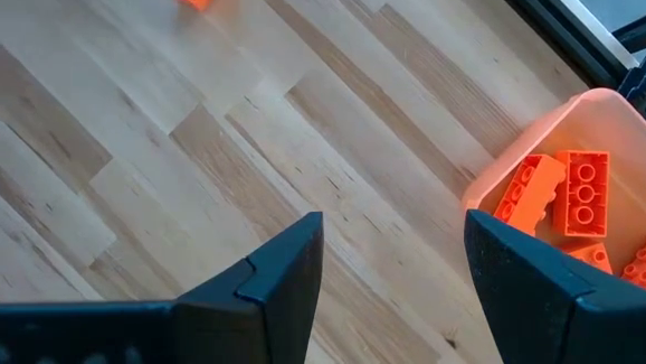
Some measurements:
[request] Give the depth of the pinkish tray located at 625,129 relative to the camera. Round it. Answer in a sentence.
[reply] The distance between the lens and the pinkish tray located at 625,129 is 25 cm.
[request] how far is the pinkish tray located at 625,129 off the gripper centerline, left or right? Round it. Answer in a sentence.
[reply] With respect to the gripper tips, the lateral displacement of the pinkish tray located at 625,129 is 17 cm right.
